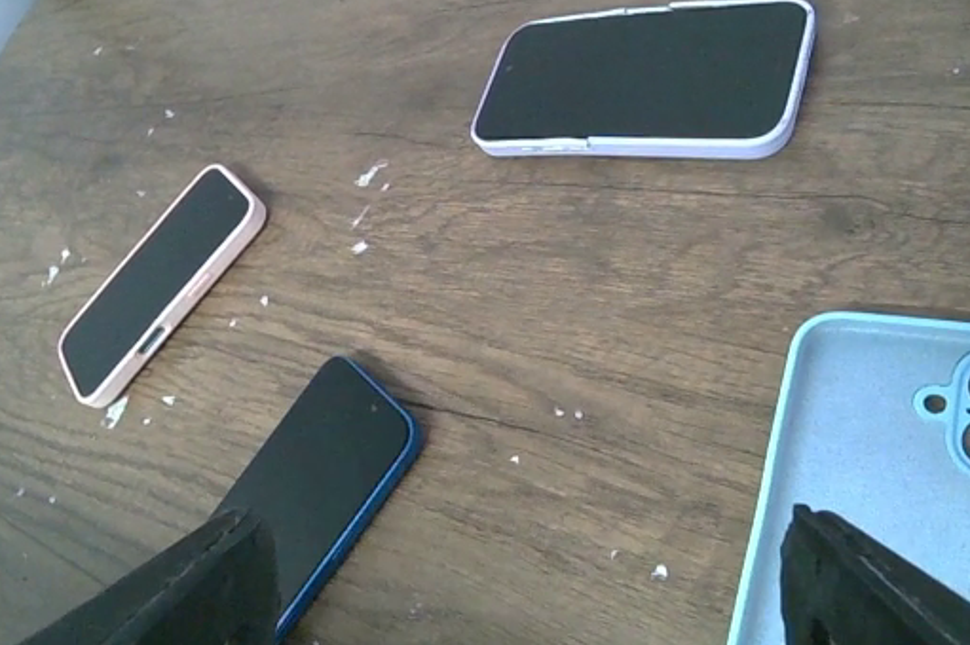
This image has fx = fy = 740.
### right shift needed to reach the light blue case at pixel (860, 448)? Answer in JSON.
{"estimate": true}

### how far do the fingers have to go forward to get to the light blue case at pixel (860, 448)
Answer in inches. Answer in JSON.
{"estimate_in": 4.5}

